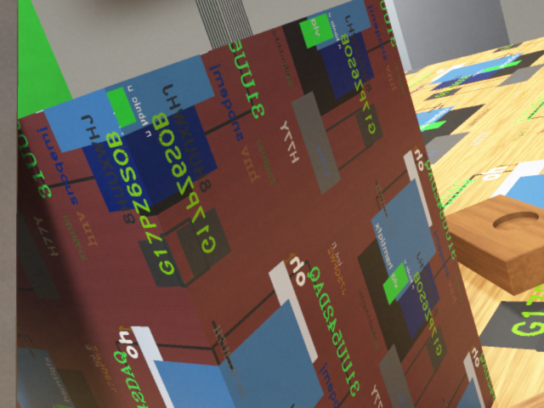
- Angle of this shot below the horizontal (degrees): 15
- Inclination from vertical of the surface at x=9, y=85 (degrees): 0
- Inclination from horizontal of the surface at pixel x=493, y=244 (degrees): 0
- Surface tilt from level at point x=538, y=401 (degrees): 0
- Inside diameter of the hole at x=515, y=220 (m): 0.021
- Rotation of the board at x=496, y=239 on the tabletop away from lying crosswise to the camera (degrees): 79
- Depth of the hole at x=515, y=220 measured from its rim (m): 0.003
